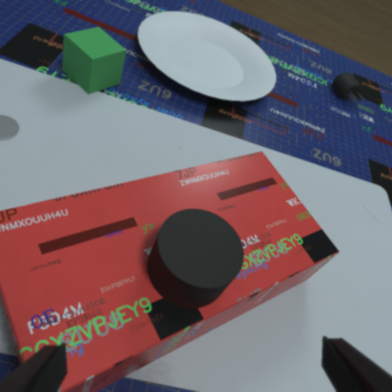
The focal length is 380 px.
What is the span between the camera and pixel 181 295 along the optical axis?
0.608ft

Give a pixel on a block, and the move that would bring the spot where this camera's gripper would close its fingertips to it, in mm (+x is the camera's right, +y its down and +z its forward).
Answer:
(92, 59), offset (-85, -153, 216)

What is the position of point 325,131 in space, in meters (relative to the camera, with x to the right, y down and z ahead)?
(0.149, -0.074, 0.428)

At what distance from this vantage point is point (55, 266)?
0.618 feet

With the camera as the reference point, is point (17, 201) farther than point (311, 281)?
No

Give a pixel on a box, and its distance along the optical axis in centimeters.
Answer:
(105, 251), 20.2 centimeters

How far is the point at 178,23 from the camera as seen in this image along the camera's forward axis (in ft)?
1.480

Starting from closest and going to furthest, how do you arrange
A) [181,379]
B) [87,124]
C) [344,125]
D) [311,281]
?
[181,379], [311,281], [87,124], [344,125]

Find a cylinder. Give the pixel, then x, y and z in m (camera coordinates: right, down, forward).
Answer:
(194, 258), at (0.000, 0.031, 0.185)

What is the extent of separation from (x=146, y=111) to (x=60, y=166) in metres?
0.103

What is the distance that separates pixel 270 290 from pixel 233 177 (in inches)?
3.22

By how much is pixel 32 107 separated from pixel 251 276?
224 millimetres

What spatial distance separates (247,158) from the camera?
0.283 m

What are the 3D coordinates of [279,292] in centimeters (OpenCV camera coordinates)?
(5.8, 6.8, 26.1)

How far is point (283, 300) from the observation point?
27.0 centimetres

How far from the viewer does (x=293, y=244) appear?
0.801 feet

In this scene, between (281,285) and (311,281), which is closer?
(281,285)

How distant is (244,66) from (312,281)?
0.276 m

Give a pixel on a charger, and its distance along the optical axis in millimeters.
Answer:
[347, 87], 469 millimeters

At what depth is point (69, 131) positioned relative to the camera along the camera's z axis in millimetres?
306

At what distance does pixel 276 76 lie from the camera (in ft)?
1.546

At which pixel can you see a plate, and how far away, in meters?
(206, 55), 0.441 meters
